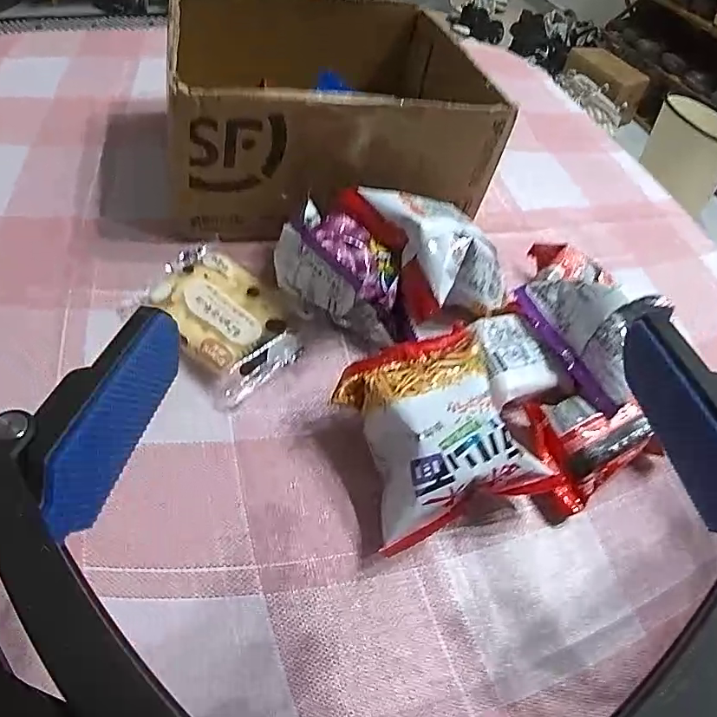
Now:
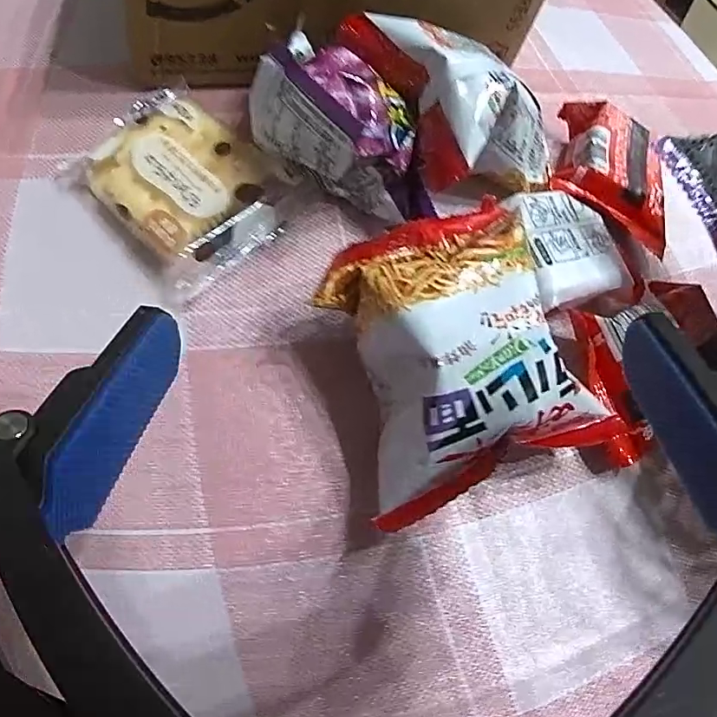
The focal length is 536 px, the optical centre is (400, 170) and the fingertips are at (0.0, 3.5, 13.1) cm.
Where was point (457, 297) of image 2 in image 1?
[431, 393]
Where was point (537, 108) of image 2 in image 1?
[493, 253]
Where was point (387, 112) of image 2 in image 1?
[377, 264]
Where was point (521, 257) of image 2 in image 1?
[476, 365]
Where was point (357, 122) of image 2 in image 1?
[356, 275]
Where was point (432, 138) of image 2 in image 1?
[411, 282]
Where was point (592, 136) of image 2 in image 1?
[549, 272]
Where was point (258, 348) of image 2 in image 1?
[289, 437]
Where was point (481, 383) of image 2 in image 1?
[450, 449]
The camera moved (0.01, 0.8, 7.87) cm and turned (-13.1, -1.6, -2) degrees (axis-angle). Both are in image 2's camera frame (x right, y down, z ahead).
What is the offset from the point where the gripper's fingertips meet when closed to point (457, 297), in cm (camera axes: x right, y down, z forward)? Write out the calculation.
In image 1: (431, 393)
Lens distortion: too large to triangulate
Depth ≈ 16.7 cm
Right of the camera = (x - centre x) × depth / focal length = (457 - 400) × 16.7 / 536 = 1.8 cm
Down from the camera = (y - centre y) × depth / focal length = (297 - 170) × 16.7 / 536 = 4.0 cm
Offset = (right, down, depth) - fingertips = (1.8, 4.0, 16.7) - (0.0, 3.5, 13.1) = (1.8, 0.5, 3.6) cm
Between the fingers? no
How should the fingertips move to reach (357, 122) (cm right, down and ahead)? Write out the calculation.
In image 1: (356, 275)
Lens distortion: small
Without the rotation = (356, 275) rotated by (13.1, 1.6, 2) degrees = (370, 150)
Shift in y = 150 - 122 = 28 px
Pixels from centre = 150 - 170 = -20 px
Depth = (focal length × move down - pixels from centre × move ahead) / shift = (536 × 0.8 - (-20) × 7.87) / 28 = (428.8 - (-157.4)) / 28 = 586.2 / 28 = 20.9 cm
Right of the camera = (x - centre x) × depth / focal length = (357 - 400) × 20.9 / 536 = -1.7 cm
Down from the camera = (y - centre y) × depth / focal length = (122 - 170) × 20.9 / 536 = -1.9 cm
Offset = (right, down, depth) - fingertips = (-1.7, -1.9, 20.9) - (0.0, 3.5, 13.1) = (-1.7, -5.4, 7.8) cm
Between the fingers? no
